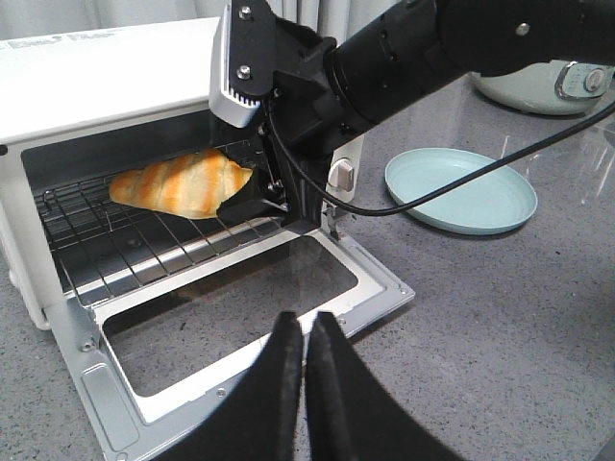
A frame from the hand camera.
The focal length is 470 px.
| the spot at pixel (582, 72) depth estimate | 81.3 cm |
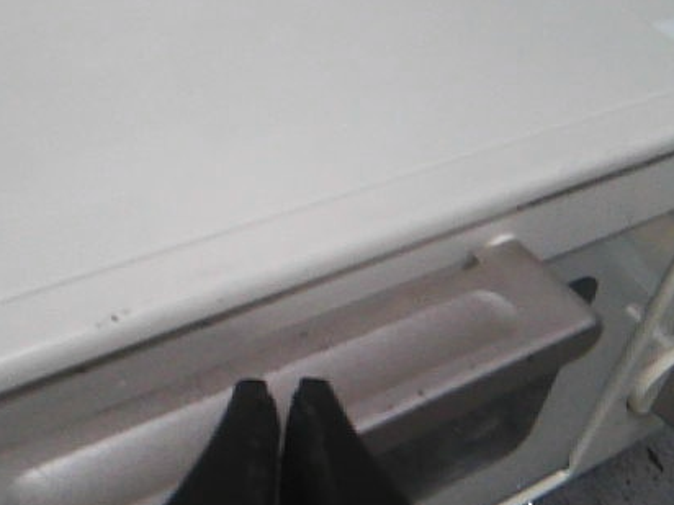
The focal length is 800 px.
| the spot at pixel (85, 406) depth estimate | 13.4 cm |
